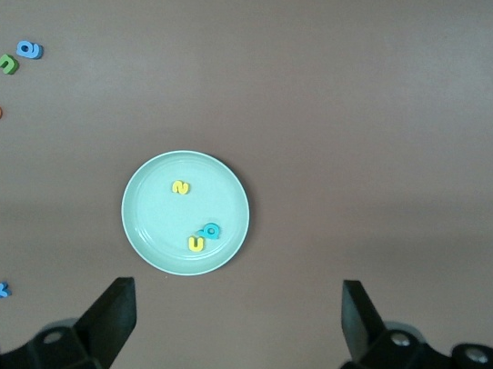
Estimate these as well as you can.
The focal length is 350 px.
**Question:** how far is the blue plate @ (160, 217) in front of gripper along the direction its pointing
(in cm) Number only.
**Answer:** 39.8

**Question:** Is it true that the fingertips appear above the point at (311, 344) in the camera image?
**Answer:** yes

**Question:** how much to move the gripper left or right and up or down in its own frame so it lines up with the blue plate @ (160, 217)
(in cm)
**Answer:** left 15.4 / down 8.0

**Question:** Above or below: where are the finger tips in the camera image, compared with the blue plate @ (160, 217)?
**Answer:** below

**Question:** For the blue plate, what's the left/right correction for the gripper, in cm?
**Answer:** left 15.4

